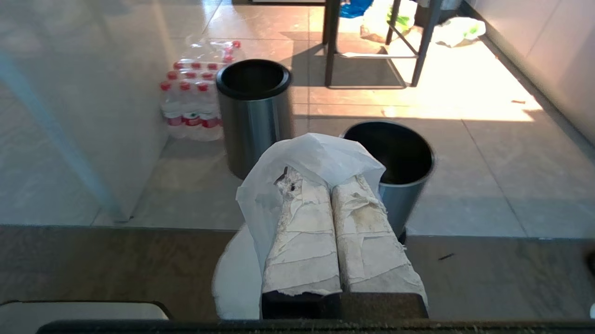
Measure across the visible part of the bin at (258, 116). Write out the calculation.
Real size: about 20.2 cm
Opposite edges: (222, 122), (292, 112)
Apparent size = sqrt((292 - 222)^2 + (122 - 112)^2) = 71 px
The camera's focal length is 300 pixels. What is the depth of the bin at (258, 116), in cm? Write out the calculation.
Depth = focal length * real size / apparent size = 300 * 20.2 / 71 = 85.4 cm
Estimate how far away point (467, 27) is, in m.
1.682
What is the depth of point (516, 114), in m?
1.281
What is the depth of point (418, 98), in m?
1.345
